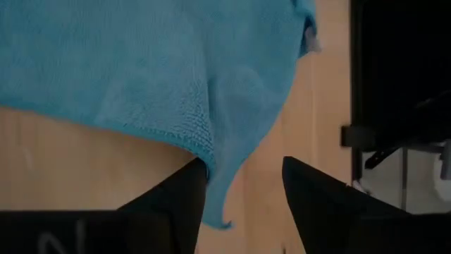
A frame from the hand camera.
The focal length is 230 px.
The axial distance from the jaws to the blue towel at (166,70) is 4.9 cm.
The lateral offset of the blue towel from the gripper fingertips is 4.8 cm to the left.
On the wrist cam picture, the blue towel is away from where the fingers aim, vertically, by 4.1 cm up.
